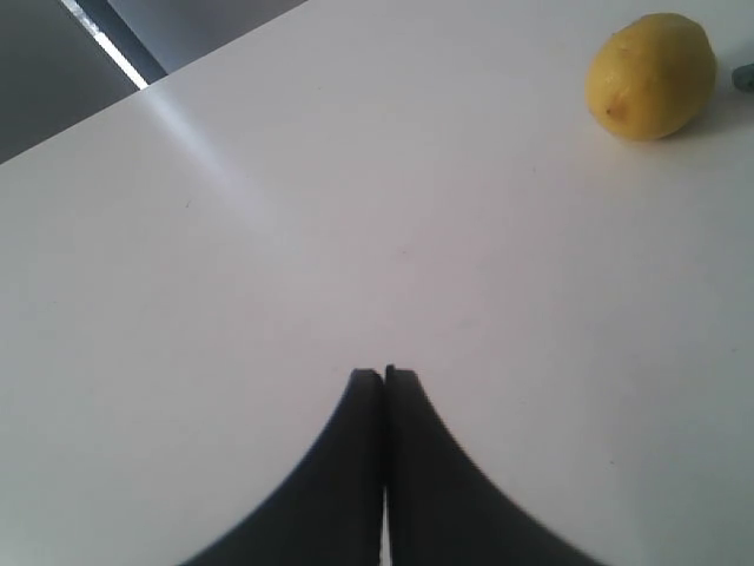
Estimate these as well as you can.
- TCP vertical move in camera frame for the yellow lemon: up
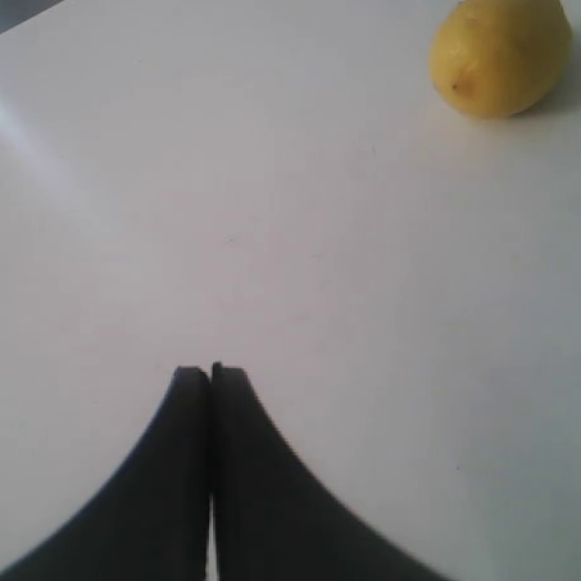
- TCP vertical move in camera frame for the lemon: up
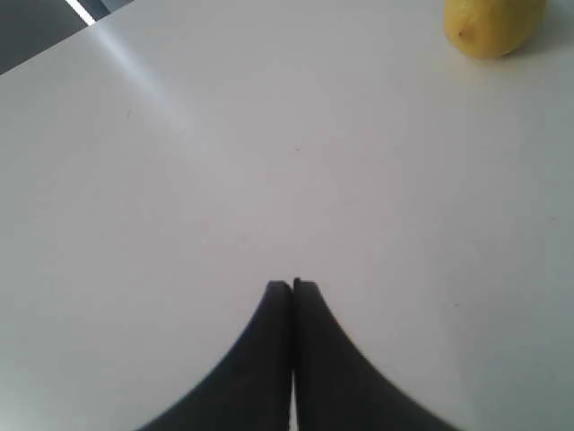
- TCP vertical move in camera frame for the lemon at (493, 25): up
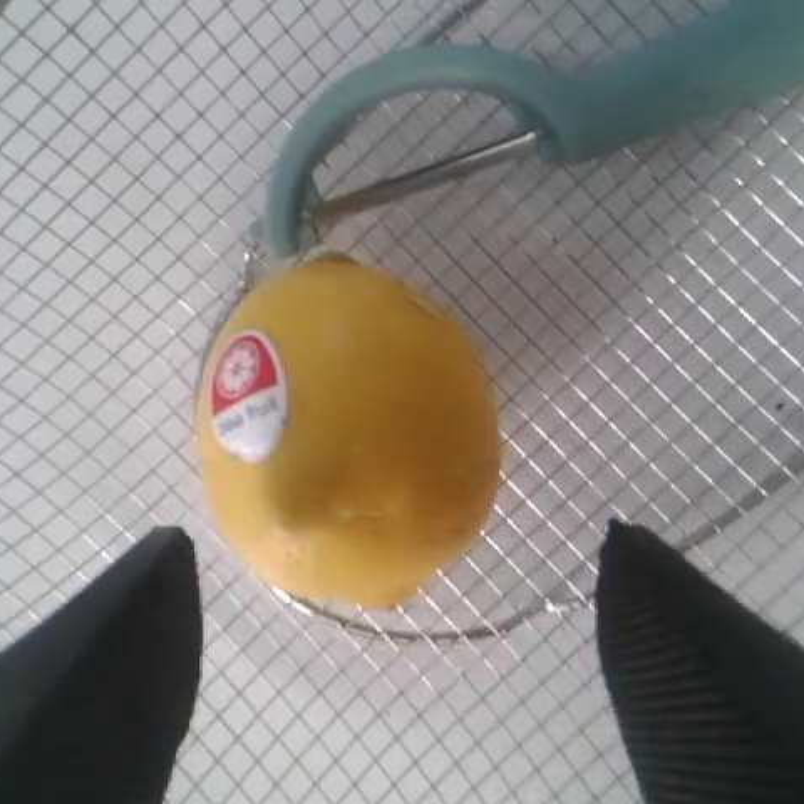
- TCP vertical move in camera frame for the teal peeler: up
